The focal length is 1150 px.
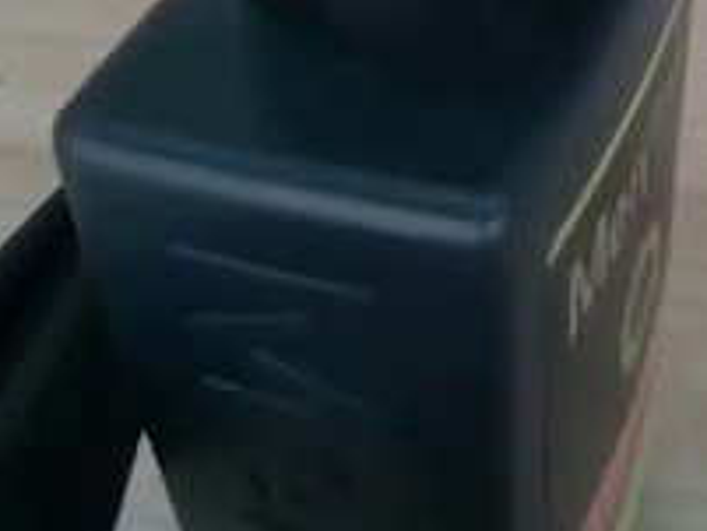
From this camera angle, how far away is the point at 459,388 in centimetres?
7.4

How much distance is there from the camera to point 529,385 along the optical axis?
74 millimetres

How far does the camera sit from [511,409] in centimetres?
7.4

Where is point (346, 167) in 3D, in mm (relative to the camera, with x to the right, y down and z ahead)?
(0, -6, 69)

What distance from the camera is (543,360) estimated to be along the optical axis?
0.243ft

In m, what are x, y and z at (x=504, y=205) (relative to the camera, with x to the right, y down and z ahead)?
(0.009, -0.003, 0.066)

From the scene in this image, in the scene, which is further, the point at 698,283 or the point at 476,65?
the point at 698,283

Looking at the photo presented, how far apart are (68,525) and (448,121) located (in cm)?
4.4

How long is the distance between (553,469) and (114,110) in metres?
0.039

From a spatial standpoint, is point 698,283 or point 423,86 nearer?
point 423,86

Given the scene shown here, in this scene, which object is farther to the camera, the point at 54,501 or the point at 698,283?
the point at 698,283

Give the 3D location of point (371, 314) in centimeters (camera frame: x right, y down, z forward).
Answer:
(0.1, 0.3, 7.2)

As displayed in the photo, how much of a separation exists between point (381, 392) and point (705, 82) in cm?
16.2

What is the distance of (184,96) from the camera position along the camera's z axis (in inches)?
2.94

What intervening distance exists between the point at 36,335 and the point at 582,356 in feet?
0.133

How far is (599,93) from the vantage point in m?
0.074

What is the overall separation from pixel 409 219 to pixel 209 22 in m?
0.023

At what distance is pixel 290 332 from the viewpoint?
0.251ft

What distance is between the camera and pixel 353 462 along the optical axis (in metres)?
0.083

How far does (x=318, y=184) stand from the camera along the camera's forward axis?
2.72 inches
